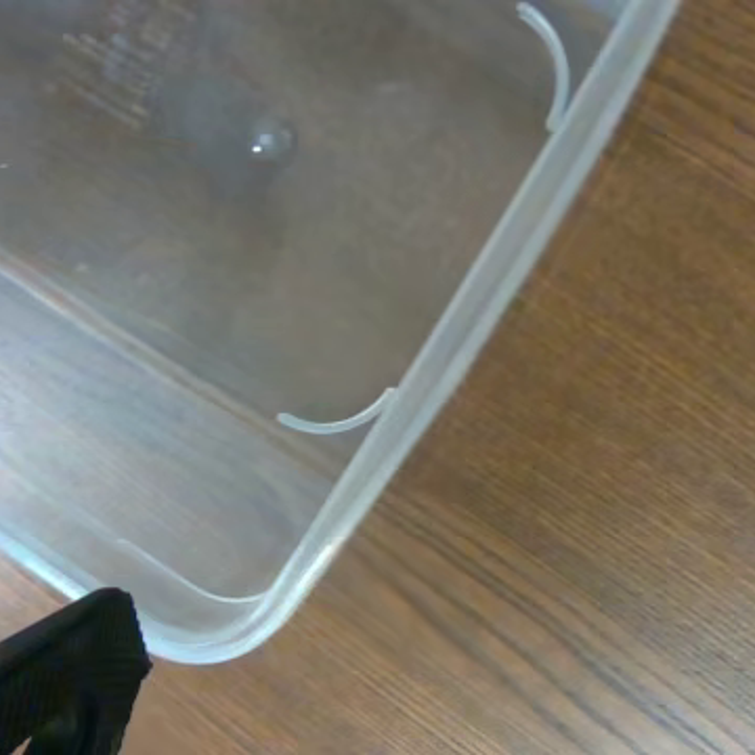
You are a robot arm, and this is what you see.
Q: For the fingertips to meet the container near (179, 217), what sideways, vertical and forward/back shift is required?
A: 0.092 m left / 0.026 m up / 0.149 m forward
